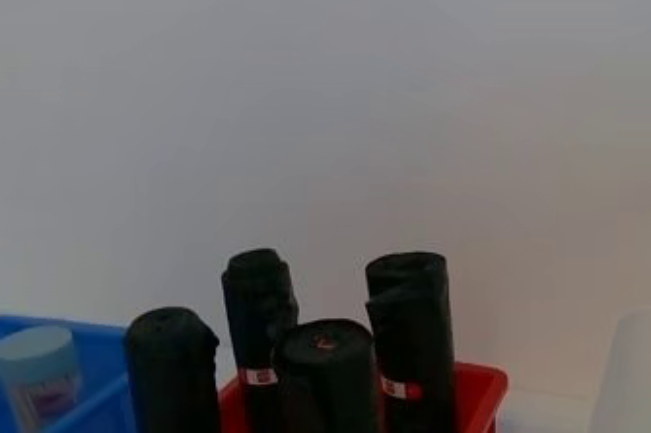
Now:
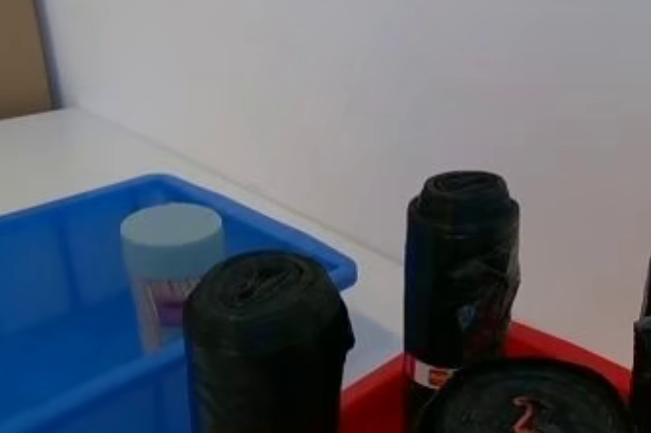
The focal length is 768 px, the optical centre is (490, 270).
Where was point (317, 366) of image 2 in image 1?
[203, 362]
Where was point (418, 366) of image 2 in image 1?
[249, 372]
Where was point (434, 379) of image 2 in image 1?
[260, 378]
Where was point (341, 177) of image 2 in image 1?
[139, 289]
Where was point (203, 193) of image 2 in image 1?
[39, 320]
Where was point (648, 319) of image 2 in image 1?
[370, 299]
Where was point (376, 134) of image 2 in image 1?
[163, 249]
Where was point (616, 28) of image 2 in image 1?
[322, 144]
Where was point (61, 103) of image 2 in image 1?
out of view
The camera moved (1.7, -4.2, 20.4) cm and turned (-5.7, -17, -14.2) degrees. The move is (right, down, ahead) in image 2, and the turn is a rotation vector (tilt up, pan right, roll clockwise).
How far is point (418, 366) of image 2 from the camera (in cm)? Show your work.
Same point in image 1: (249, 372)
Lens distortion: small
Without the rotation = (249, 372) rotated by (5.7, 17, 14.2) degrees = (476, 261)
Parallax in y = 261 - 366 = -105 px
Pixels from centre = 261 - 270 = -9 px
Depth = (focal length * move down - pixels from centre * move ahead) / parallax = (768 * (-4.2) - (-9) * 20.4) / (-105) = (-3225.6 - (-183.6)) / (-105) = -3042 / (-105) = 29.0 cm
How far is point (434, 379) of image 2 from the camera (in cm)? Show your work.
Same point in image 1: (260, 378)
Lens distortion: small
Without the rotation = (260, 378) rotated by (5.7, 17, 14.2) degrees = (484, 269)
Parallax in y = 269 - 379 = -110 px
Pixels from centre = 269 - 270 = -1 px
Depth = (focal length * move down - pixels from centre * move ahead) / parallax = (768 * (-4.2) - (-1) * 20.4) / (-110) = (-3225.6 - (-20.4)) / (-110) = -3205.2 / (-110) = 29.1 cm
